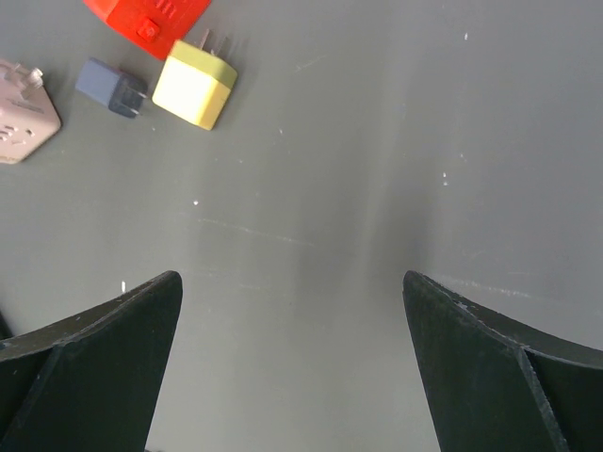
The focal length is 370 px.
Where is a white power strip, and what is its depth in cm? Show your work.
Location: (30, 120)
Edges: (30, 71), (30, 153)
Span in pixels = 153 − 71 = 82 px
Actual span ≈ 6.3 cm
Depth = focal length × actual span / span in pixels = 370 × 6.3 / 82 = 28.4 cm
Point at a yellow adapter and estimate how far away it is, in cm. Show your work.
Location: (195, 84)
Edges: (167, 60), (230, 91)
Span in pixels = √((230 − 167)² + (91 − 60)²) = 70 px
Actual span ≈ 4.5 cm
Depth = focal length × actual span / span in pixels = 370 × 4.5 / 70 = 23.8 cm
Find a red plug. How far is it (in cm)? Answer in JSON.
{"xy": [154, 24], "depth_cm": 24.2}
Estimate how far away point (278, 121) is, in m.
0.25
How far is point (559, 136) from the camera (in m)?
0.21
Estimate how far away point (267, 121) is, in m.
0.25
